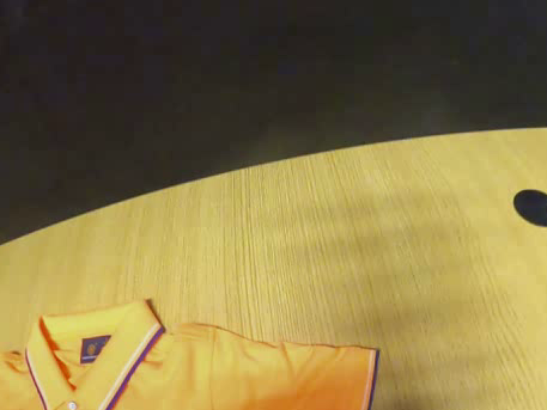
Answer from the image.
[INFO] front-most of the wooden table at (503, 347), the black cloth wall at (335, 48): The wooden table
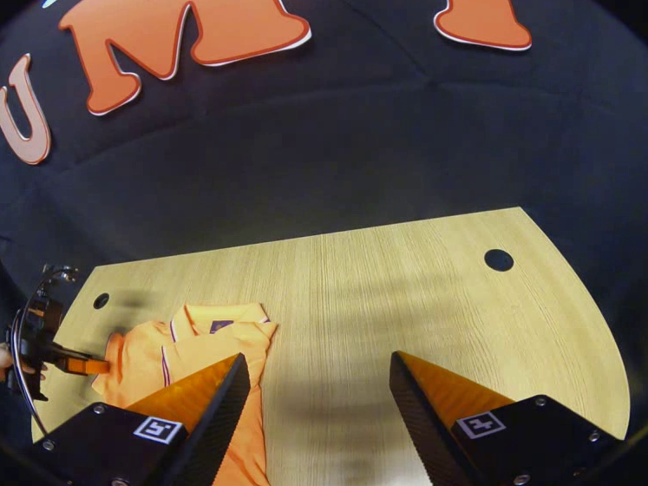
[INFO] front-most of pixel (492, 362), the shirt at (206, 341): Pixel (492, 362)
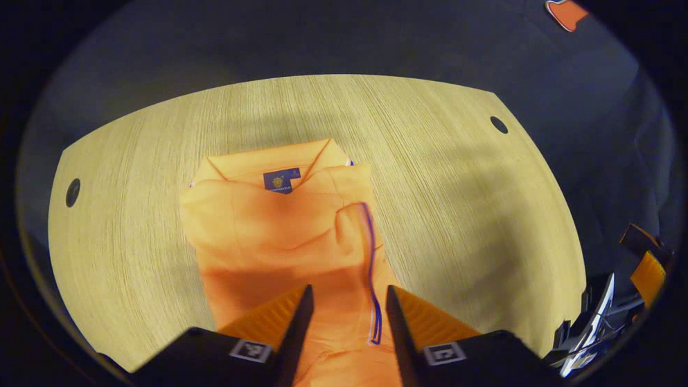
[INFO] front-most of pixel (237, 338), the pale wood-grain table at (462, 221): Pixel (237, 338)
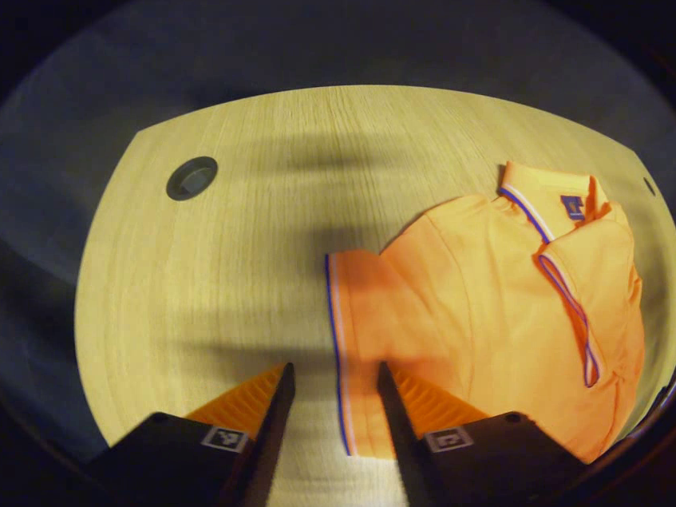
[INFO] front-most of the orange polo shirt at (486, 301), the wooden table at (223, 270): The orange polo shirt
